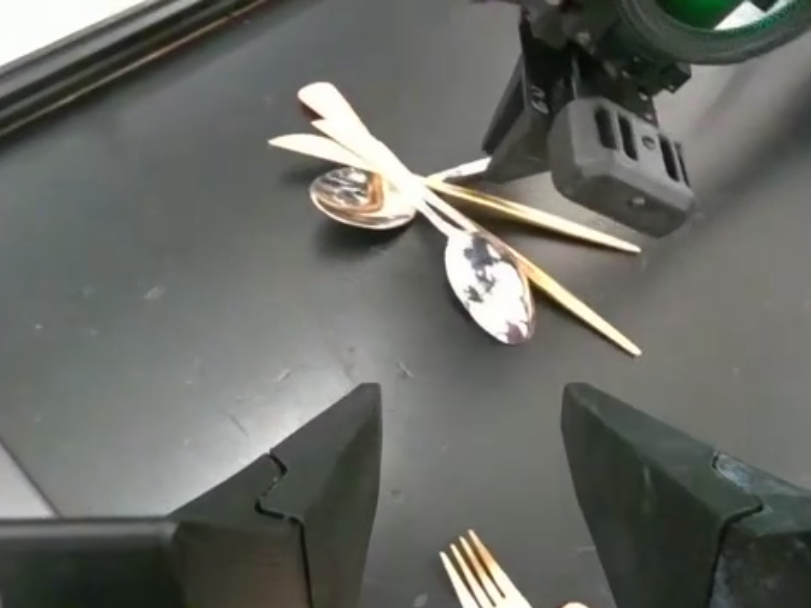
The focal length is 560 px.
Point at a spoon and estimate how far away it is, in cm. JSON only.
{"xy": [489, 282], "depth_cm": 29.7}
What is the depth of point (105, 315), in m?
0.266
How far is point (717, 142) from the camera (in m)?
0.383
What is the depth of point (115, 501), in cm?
23.5
